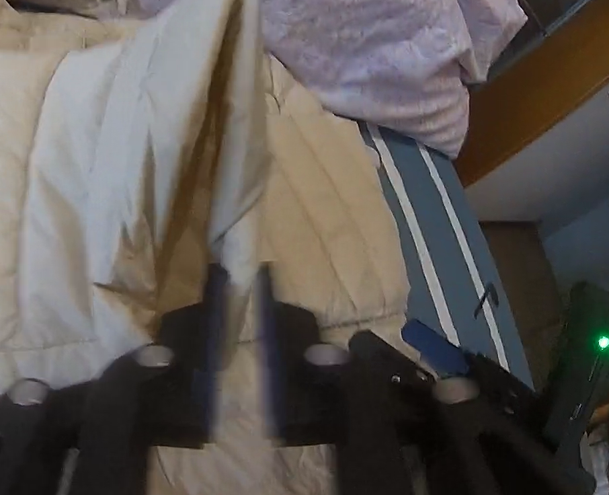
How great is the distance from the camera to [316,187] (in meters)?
0.33

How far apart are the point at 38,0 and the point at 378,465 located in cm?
36.8

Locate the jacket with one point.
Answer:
[223, 112]

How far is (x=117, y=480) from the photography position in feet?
0.17

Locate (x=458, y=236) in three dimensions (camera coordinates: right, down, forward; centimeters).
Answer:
(22.7, -1.0, 58.0)

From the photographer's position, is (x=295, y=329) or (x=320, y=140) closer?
(x=295, y=329)

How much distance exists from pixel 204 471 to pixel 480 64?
2.124 ft

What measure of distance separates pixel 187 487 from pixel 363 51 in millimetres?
431

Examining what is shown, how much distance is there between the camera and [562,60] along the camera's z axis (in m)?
1.27

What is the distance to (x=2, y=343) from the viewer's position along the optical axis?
0.14m

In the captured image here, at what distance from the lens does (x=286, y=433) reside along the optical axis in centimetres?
7.5

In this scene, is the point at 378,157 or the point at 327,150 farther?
the point at 378,157

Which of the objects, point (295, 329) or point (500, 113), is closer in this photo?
point (295, 329)

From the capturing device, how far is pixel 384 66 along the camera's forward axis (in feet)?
1.42

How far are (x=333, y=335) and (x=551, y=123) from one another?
1504 millimetres

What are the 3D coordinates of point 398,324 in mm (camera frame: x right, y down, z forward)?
(82, 68, 350)

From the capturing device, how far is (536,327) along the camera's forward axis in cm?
288.4

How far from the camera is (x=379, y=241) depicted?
1.134ft
